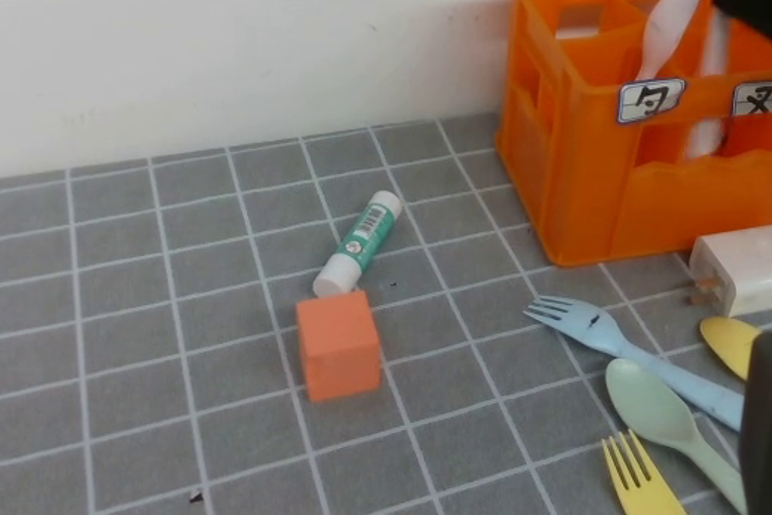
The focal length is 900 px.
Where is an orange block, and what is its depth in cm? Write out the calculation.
Pixel: (341, 357)
Opposite edges: (330, 297), (348, 394)
Size in the image = sqrt((348 - 330)^2 + (394 - 297)^2) = 99 px
Physical size: about 5.1 cm
Distance from the camera = focal length * physical size / size in the image = 900 * 5.1 / 99 = 46.4 cm
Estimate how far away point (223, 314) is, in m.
0.51
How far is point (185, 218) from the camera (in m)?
0.58
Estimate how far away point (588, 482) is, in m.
0.44
